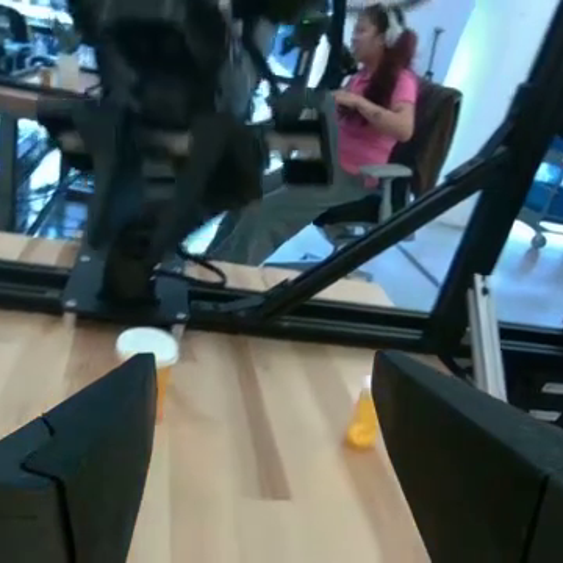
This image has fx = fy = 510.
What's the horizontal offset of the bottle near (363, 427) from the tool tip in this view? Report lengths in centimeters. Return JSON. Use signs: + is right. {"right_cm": 10.8}
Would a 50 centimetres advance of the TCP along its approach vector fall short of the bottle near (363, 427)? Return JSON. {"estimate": false}
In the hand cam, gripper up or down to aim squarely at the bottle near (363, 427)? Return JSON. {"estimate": "down"}
